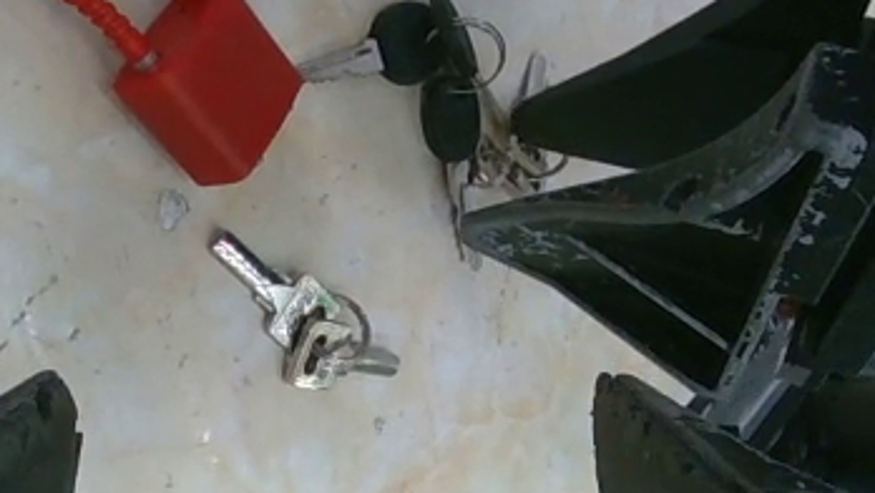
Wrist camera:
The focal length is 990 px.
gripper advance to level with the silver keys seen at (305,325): 0.07 meters
